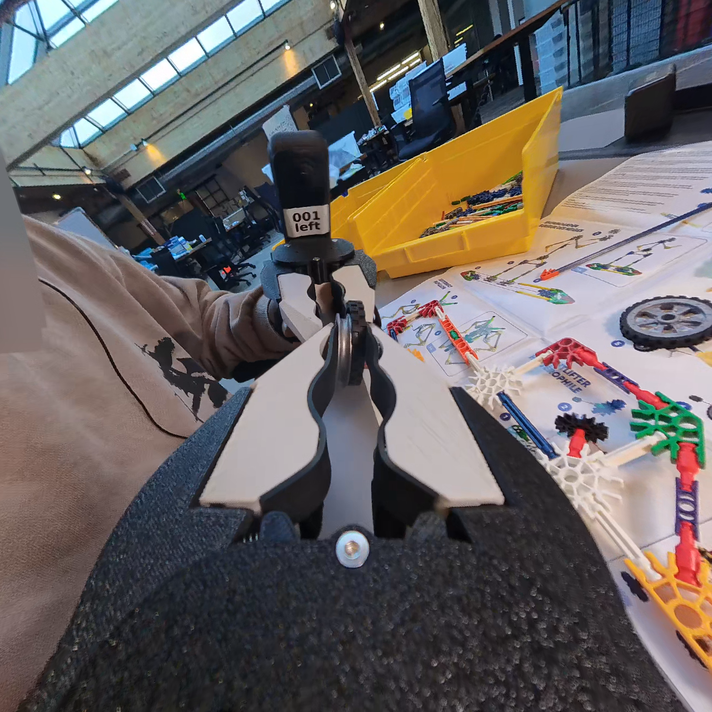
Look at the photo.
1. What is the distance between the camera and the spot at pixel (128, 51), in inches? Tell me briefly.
Seen from the camera, the spot at pixel (128, 51) lies at a depth of 147.7 inches.
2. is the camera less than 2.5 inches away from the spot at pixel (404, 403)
Nope
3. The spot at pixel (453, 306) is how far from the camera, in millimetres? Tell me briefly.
From where the picture was taken, the spot at pixel (453, 306) is about 317 millimetres away.
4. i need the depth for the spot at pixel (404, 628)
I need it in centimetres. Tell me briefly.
From where the picture was taken, the spot at pixel (404, 628) is about 4.3 centimetres away.
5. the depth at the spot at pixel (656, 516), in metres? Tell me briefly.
From where the picture was taken, the spot at pixel (656, 516) is about 0.127 metres away.
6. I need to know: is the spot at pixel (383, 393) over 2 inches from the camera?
Yep
